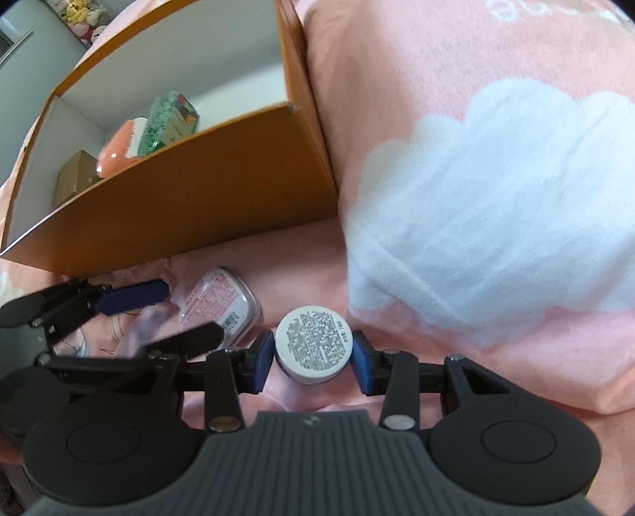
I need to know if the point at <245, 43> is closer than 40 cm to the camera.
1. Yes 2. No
1.
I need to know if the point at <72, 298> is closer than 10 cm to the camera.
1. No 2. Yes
1.
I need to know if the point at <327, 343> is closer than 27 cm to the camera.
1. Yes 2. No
1.
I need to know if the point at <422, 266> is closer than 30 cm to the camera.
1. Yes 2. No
1.
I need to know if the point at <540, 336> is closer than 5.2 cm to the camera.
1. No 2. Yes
1.
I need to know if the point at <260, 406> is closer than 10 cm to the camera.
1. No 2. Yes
1.
